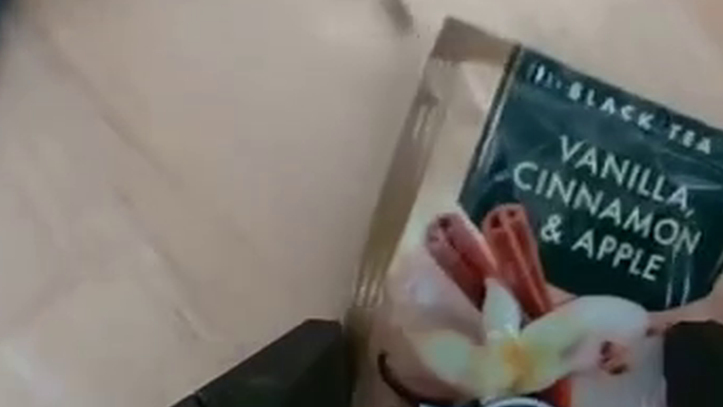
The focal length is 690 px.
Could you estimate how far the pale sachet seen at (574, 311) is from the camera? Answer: about 96 mm
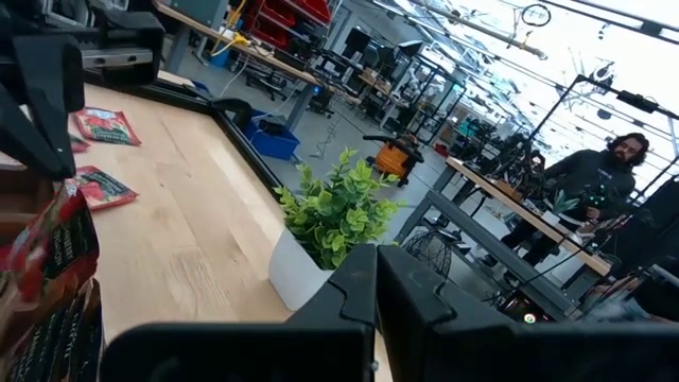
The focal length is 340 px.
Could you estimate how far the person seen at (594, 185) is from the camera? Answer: about 2162 mm
